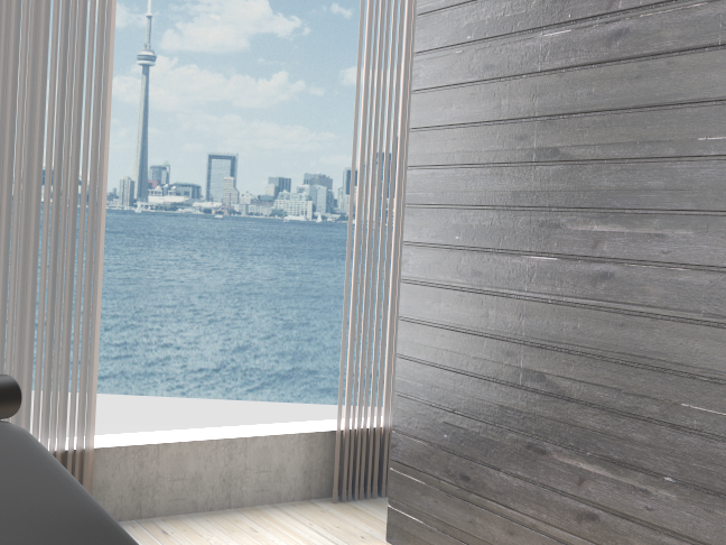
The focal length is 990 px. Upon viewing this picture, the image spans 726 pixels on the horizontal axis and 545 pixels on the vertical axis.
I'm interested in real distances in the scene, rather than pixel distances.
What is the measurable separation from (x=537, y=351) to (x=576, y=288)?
232mm

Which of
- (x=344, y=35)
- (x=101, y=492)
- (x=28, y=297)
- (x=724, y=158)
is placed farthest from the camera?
(x=344, y=35)

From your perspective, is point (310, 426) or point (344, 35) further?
point (344, 35)

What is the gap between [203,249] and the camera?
32.5 metres

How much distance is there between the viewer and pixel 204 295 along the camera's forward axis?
32524 millimetres

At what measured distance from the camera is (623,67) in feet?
8.15

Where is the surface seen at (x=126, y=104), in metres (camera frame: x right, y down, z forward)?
(-7.63, -5.41, 32.17)

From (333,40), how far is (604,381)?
3071cm

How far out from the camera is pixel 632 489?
7.99 ft

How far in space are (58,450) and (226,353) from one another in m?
29.6

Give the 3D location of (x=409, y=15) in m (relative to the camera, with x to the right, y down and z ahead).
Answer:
(0.18, -1.00, 3.82)

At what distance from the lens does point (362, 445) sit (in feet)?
12.7

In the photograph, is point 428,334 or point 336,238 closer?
point 428,334

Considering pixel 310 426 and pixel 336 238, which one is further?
pixel 336 238

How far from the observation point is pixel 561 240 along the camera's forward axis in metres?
2.67

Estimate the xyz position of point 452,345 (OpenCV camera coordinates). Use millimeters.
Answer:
(277, 227, 3083)

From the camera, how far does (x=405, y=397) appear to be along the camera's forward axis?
3.30 m

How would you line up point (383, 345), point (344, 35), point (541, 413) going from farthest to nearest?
point (344, 35) > point (383, 345) > point (541, 413)

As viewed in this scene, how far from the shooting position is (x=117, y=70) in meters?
32.1

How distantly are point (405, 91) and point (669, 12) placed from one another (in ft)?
5.21

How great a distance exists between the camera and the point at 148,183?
3229 cm

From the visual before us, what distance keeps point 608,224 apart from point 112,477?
1923 millimetres

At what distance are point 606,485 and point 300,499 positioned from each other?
5.24 feet
